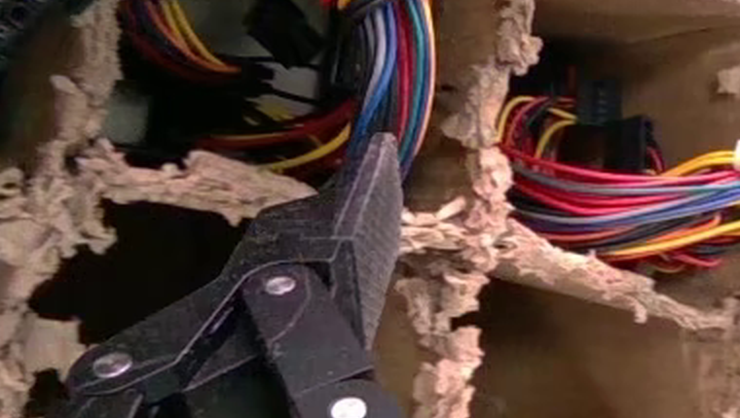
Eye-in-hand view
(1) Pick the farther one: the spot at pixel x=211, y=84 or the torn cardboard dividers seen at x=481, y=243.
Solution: the spot at pixel x=211, y=84
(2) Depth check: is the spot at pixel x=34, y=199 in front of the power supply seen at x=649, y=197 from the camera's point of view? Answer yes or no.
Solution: yes
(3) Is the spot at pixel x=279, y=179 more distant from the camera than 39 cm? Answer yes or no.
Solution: no
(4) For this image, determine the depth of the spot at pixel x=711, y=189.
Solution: 21.8 cm
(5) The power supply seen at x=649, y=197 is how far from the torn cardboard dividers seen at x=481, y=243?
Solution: 5.3 cm
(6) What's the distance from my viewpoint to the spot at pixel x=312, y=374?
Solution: 9.8 cm
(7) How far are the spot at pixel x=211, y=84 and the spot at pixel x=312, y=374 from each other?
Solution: 14.9 cm
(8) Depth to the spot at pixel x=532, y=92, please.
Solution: 28.5 cm
